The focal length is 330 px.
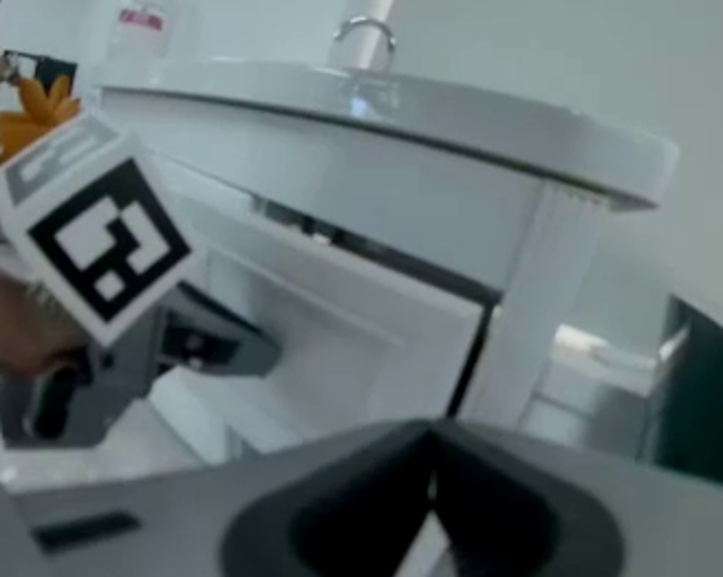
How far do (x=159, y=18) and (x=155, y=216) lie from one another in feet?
5.572

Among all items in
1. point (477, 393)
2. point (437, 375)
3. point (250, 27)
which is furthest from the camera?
point (250, 27)

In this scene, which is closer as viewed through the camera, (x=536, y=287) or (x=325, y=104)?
(x=536, y=287)

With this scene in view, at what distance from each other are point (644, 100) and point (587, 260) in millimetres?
718

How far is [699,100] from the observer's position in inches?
17.32

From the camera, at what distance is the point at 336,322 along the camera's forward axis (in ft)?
0.707

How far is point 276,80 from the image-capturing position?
0.981ft

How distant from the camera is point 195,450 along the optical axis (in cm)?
55.0

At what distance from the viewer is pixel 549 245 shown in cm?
20.7

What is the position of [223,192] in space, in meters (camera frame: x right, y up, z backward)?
(-0.171, 0.114, -0.394)

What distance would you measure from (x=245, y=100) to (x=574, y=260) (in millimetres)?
355

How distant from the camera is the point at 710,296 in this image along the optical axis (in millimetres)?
520

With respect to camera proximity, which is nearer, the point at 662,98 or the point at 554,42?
the point at 662,98

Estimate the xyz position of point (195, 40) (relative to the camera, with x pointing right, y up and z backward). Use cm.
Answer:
(-74.9, 101.0, -115.9)

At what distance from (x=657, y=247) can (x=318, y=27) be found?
1.091 m

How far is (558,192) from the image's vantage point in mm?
197

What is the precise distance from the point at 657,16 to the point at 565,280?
0.872 metres

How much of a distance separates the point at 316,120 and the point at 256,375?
9.30 inches

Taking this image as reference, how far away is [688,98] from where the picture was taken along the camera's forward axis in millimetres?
455

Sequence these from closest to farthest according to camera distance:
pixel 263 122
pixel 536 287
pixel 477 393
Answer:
pixel 536 287 < pixel 477 393 < pixel 263 122

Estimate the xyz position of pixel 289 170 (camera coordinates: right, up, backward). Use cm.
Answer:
(-7.6, 11.9, -33.1)

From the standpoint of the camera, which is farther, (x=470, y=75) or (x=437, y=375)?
(x=470, y=75)

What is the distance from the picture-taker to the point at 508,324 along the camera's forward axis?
0.771 feet
